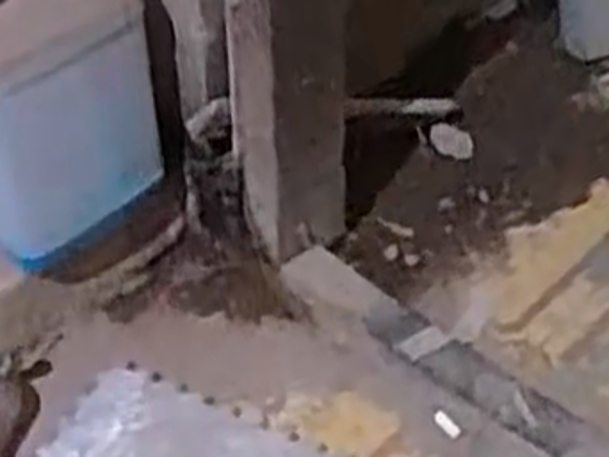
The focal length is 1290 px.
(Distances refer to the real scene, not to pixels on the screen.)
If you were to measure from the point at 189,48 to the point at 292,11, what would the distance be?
0.368 ft

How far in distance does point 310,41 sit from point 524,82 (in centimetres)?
45.1

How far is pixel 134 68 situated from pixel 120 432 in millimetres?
326

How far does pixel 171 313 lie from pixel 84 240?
0.397 ft

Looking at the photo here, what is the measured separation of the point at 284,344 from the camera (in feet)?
4.079

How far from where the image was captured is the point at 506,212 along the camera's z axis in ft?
4.467

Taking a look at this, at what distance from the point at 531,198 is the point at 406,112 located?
0.161 meters

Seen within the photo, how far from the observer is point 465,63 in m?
1.554

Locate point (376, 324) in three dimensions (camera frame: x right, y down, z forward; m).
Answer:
(0.068, 0.090, 1.230)

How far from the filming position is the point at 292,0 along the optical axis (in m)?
1.053

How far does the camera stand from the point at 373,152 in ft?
4.647

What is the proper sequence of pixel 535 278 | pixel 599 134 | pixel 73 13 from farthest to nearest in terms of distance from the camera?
pixel 599 134 → pixel 535 278 → pixel 73 13

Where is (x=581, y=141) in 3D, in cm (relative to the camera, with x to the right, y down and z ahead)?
(30.6, -9.6, 142.4)

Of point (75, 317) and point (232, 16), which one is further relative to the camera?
point (75, 317)

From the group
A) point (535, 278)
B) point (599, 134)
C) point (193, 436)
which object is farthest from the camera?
point (599, 134)

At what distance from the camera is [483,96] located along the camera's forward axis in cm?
148.8

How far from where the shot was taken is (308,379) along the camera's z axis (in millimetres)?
1234

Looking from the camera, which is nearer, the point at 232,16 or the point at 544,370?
the point at 232,16

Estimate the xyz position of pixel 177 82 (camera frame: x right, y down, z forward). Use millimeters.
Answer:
(-113, -130, 1142)

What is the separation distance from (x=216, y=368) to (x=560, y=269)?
36.0 centimetres

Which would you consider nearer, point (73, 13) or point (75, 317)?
point (73, 13)

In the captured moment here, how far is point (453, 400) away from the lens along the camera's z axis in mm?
1180

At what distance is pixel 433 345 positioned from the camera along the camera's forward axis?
1.215 meters
